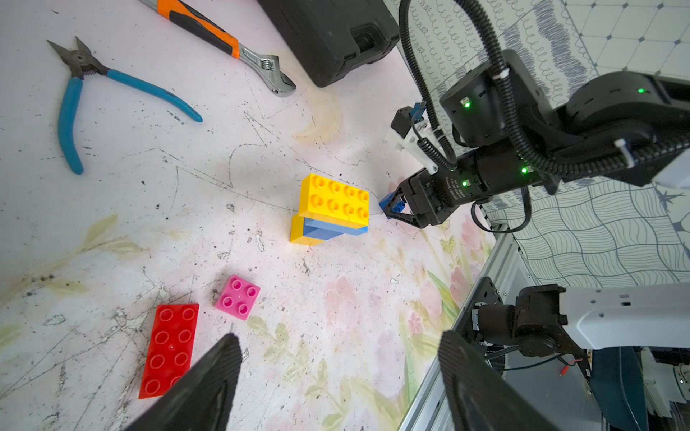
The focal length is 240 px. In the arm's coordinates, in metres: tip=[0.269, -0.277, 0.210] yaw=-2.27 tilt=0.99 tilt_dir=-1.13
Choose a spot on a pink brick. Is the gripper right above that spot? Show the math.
Pink brick: pixel (238, 298)
Going straight down, the gripper lands at: (238, 328)
Offset right in the image ≈ -0.008 m
Offset up in the image ≈ 0.027 m
Image right, in the arm's axes = (cos(yaw), sin(yaw)) = (cos(-2.27), sin(-2.27)) = (-0.644, -0.765)
Image up, in the arm's axes = (-sin(yaw), cos(yaw)) = (0.765, -0.644)
Move = offset right × image right + offset up × image up = -0.008 × (-0.644, -0.765) + 0.027 × (0.765, -0.644) = (0.026, -0.011) m
Goal = tip + move = (0.269, -0.277) + (0.026, -0.011) = (0.295, -0.288) m
Length of the move = √(0.026² + (-0.011)²) = 0.028 m
Lined up (within 0.02 m)? 0.028 ≥ 0.02, so no
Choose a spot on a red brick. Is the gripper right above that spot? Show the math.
Red brick: pixel (170, 350)
Going straight down, the gripper lands at: (238, 328)
Offset right in the image ≈ -0.056 m
Offset up in the image ≈ -0.013 m
Image right, in the arm's axes = (cos(yaw), sin(yaw)) = (cos(-2.27), sin(-2.27)) = (-0.644, -0.765)
Image up, in the arm's axes = (-sin(yaw), cos(yaw)) = (0.765, -0.644)
Move = offset right × image right + offset up × image up = -0.056 × (-0.644, -0.765) + (-0.013) × (0.765, -0.644) = (0.026, 0.051) m
Goal = tip + move = (0.269, -0.277) + (0.026, 0.051) = (0.295, -0.226) m
Length of the move = √(0.026² + 0.051²) = 0.057 m
Lined up (within 0.02 m)? 0.057 ≥ 0.02, so no
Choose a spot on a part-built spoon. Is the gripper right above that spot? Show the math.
Part-built spoon: pixel (334, 209)
Going straight down, the gripper lands at: (238, 328)
Offset right in the image ≈ 0.040 m
Offset up in the image ≈ 0.090 m
Image right, in the arm's axes = (cos(yaw), sin(yaw)) = (cos(-2.27), sin(-2.27)) = (-0.644, -0.765)
Image up, in the arm's axes = (-sin(yaw), cos(yaw)) = (0.765, -0.644)
Move = offset right × image right + offset up × image up = 0.040 × (-0.644, -0.765) + 0.090 × (0.765, -0.644) = (0.043, -0.089) m
Goal = tip + move = (0.269, -0.277) + (0.043, -0.089) = (0.312, -0.366) m
Length of the move = √(0.043² + (-0.089)²) = 0.099 m
Lined up (within 0.02 m)? 0.099 ≥ 0.02, so no
